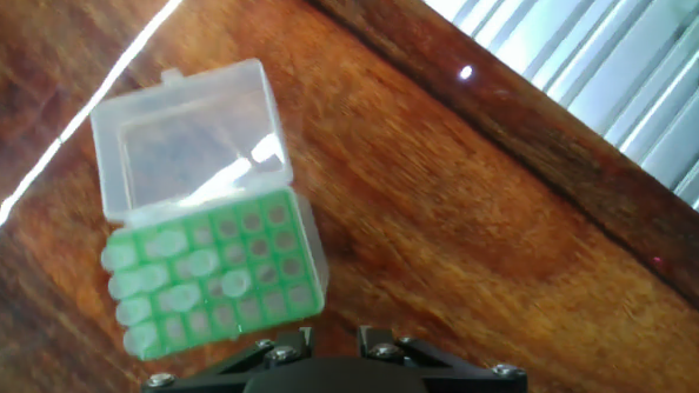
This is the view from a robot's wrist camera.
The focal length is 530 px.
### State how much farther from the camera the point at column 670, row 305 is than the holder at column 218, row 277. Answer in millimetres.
120

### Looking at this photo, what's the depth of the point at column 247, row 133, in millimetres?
475

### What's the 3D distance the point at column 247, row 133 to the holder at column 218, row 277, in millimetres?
172

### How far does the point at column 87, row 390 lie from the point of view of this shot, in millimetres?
483

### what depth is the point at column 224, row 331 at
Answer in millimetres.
345

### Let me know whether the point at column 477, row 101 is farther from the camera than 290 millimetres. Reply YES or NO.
YES

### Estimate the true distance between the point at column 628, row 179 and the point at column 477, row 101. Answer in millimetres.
146

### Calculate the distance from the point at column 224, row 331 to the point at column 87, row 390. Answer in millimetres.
226

